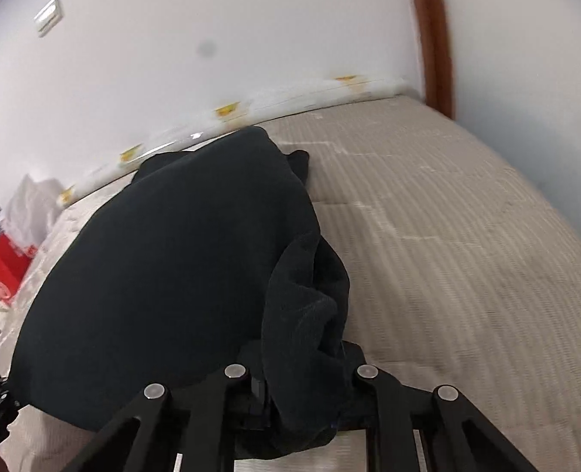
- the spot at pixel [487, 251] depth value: 176 mm.
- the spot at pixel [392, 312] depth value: 166 mm.
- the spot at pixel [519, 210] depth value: 194 mm.
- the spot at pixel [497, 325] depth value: 133 mm.
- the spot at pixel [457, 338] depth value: 138 mm.
